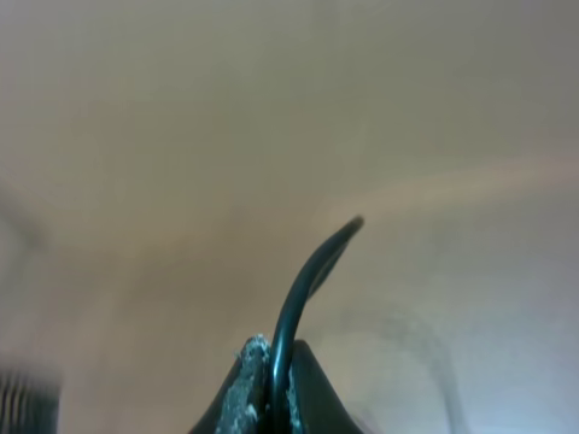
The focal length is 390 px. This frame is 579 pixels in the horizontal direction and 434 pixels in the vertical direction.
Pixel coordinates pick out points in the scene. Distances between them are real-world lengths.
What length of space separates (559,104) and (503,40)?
5.11 inches

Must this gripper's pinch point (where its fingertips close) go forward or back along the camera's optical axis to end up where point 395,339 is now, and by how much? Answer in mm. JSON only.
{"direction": "forward", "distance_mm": 373}

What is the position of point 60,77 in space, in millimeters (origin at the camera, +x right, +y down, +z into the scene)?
(-370, -225, 623)

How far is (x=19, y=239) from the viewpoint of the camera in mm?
963

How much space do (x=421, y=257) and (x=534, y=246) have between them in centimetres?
13.3

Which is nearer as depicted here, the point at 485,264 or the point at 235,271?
the point at 485,264

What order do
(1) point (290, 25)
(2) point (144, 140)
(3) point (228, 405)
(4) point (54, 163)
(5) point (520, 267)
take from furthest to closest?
(4) point (54, 163) → (2) point (144, 140) → (1) point (290, 25) → (5) point (520, 267) → (3) point (228, 405)

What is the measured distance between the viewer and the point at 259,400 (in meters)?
0.066

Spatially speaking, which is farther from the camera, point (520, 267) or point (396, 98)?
point (396, 98)

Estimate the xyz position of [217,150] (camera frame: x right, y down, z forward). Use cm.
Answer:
(-12.5, -11.7, 68.3)

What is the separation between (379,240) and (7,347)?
2.462ft

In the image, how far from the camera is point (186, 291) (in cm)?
66.6

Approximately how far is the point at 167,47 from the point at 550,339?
598mm

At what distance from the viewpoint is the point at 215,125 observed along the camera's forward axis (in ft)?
2.120

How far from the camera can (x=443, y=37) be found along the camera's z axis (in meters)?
0.487

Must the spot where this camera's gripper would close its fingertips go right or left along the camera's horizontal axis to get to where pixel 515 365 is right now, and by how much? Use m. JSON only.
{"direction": "right", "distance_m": 0.233}

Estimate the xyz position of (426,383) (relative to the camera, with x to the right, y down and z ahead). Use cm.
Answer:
(14.8, 18.1, 42.3)

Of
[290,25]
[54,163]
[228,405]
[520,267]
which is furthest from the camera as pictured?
[54,163]

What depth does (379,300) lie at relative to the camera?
51.0cm

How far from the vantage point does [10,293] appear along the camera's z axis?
0.896 meters

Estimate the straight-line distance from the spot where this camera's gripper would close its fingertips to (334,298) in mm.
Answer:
456

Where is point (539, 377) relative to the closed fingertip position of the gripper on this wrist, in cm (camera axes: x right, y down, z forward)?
(24.8, 12.5, 29.1)

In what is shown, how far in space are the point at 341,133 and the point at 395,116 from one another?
84 mm

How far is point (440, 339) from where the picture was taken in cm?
44.7

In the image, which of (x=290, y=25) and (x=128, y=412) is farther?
(x=128, y=412)

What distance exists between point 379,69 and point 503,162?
0.232 metres

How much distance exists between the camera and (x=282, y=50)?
1.747 feet
